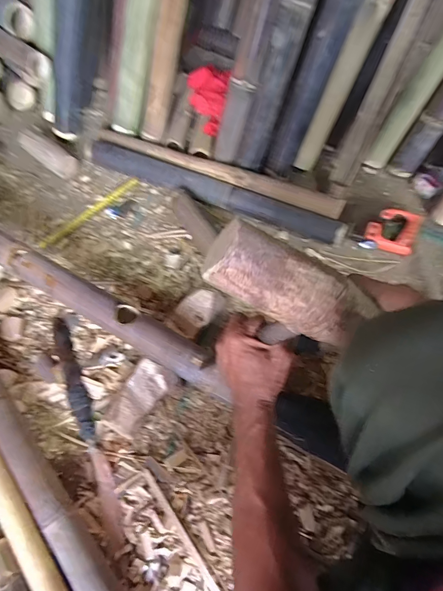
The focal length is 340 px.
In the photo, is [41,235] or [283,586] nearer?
[283,586]

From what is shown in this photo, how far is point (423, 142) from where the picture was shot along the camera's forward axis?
2.916 ft

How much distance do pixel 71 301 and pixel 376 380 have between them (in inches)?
21.44

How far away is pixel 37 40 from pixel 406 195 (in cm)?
98.0

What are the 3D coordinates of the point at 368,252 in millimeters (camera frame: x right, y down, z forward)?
(338, -93, 833)

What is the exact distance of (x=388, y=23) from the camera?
2.596 ft

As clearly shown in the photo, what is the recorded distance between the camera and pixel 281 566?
265 millimetres

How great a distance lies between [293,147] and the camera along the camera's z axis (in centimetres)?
89.0

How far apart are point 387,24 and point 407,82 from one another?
0.118 meters

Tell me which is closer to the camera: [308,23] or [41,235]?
[308,23]

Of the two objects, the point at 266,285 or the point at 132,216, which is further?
the point at 132,216

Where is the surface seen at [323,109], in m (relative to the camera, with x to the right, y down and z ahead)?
(0.227, -0.415, 0.845)

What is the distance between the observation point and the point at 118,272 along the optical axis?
0.750 metres

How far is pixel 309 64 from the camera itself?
2.559ft

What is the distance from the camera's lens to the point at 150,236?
808 millimetres

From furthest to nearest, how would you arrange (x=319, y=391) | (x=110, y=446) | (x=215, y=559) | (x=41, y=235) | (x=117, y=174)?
(x=117, y=174), (x=41, y=235), (x=319, y=391), (x=110, y=446), (x=215, y=559)

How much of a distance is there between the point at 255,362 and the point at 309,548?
0.381m

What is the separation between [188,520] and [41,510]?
236 mm

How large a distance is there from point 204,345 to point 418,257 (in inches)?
21.04

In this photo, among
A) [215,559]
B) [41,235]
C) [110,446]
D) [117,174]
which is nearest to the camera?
[215,559]

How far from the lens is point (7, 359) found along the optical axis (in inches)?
24.92

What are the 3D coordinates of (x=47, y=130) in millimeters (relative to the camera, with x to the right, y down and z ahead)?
(-476, -441, 937)

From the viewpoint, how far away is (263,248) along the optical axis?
29.7 cm
